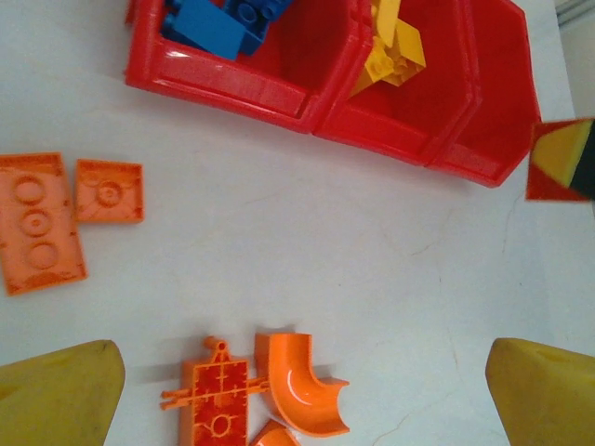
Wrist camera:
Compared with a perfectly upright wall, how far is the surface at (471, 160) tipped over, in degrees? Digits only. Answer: 49
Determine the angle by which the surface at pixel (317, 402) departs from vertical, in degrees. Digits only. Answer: 77
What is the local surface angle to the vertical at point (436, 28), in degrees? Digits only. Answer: 3
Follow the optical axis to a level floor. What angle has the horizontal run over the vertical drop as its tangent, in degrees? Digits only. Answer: 35
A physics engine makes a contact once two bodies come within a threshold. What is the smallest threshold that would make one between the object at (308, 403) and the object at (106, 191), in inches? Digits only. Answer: 3.9
